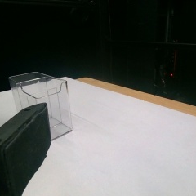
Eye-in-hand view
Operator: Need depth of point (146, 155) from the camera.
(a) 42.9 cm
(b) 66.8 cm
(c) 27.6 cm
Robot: (c) 27.6 cm
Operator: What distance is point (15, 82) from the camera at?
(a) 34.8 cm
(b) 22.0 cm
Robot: (a) 34.8 cm
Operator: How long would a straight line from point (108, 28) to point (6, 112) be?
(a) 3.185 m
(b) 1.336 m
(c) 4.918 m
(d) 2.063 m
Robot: (b) 1.336 m
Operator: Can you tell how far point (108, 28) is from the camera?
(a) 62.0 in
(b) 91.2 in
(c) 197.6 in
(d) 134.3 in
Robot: (a) 62.0 in
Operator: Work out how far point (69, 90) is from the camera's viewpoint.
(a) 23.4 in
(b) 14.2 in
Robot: (a) 23.4 in
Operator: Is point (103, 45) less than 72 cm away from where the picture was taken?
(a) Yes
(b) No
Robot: (b) No
